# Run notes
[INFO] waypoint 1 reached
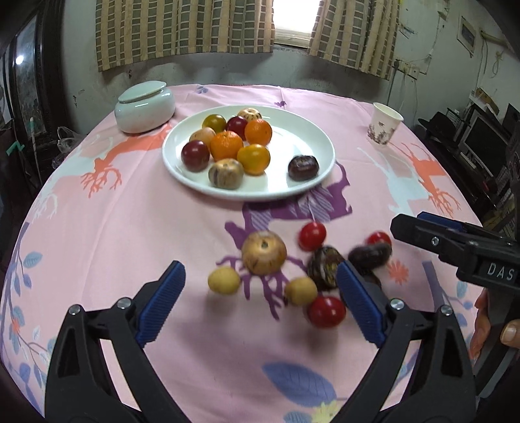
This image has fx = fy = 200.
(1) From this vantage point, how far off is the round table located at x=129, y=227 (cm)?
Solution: 19.6
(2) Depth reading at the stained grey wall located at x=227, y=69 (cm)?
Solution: 82.9
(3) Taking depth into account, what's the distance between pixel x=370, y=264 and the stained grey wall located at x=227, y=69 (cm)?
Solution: 103.1
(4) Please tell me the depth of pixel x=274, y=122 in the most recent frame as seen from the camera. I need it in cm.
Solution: 35.7
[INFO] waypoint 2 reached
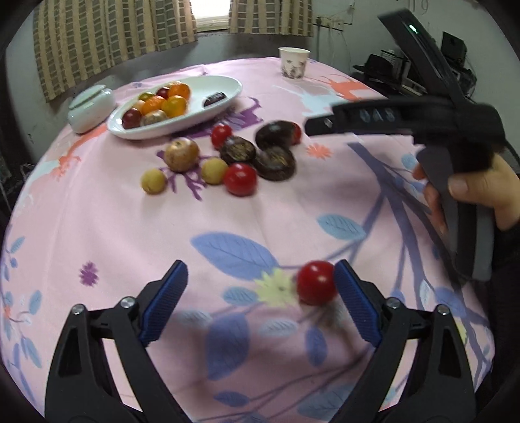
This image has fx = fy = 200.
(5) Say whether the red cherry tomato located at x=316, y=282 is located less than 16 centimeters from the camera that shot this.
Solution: Yes.
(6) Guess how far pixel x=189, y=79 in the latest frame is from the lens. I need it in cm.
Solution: 37.3
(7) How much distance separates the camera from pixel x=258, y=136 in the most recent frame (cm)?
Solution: 21.1
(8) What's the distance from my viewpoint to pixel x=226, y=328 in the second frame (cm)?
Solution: 11.5
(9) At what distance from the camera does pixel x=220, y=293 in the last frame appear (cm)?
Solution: 13.2
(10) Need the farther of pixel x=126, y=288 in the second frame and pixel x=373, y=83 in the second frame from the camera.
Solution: pixel x=373, y=83 in the second frame
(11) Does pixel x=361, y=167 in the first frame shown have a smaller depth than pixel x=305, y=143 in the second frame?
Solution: No.
